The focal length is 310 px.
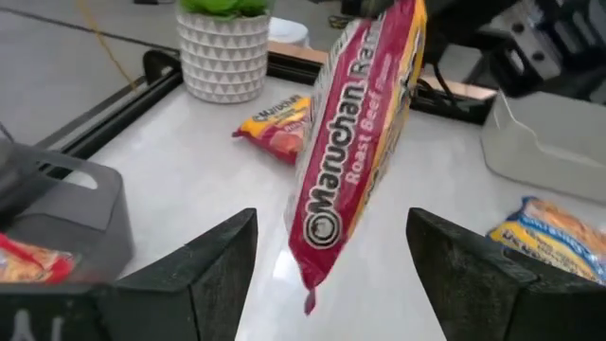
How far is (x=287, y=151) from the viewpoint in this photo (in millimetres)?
377

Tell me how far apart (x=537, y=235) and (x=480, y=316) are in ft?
1.047

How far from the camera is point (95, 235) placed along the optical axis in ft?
0.938

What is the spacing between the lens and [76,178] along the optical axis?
333 mm

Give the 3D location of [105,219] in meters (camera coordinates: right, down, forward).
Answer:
(-0.184, 0.042, 0.280)

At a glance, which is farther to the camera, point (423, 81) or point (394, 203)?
point (423, 81)

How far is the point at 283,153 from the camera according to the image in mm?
380

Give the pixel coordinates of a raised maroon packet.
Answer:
(355, 142)

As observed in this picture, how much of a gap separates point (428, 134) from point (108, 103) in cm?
217.4

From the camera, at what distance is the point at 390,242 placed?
32.6cm

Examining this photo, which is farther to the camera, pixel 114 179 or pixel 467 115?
pixel 467 115

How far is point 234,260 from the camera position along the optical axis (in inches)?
3.27

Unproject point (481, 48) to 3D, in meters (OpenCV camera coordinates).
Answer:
(0.477, -0.337, 0.823)

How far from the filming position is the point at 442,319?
84 mm

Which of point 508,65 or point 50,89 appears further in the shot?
point 50,89

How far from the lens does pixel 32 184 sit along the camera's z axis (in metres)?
0.276

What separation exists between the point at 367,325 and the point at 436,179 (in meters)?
0.232

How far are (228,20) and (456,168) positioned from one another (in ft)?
1.226
